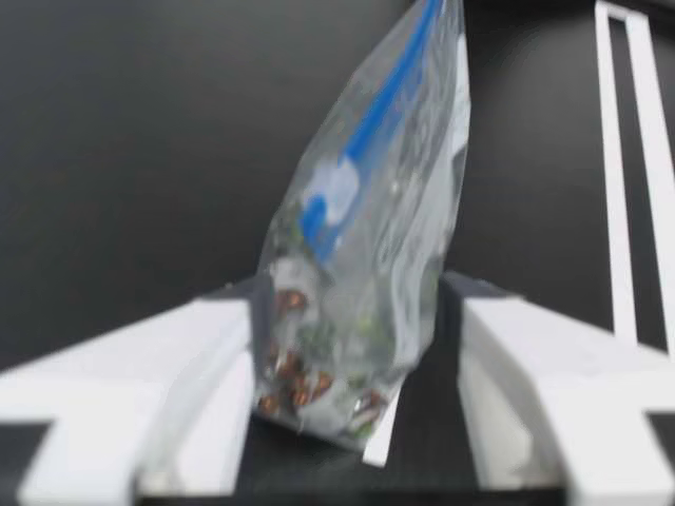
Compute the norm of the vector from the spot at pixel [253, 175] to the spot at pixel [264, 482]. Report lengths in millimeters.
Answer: 159
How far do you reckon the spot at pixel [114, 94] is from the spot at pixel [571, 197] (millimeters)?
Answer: 258
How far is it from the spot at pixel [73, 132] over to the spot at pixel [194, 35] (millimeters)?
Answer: 111
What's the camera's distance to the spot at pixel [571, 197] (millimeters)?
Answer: 384
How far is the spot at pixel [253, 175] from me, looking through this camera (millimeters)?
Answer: 342
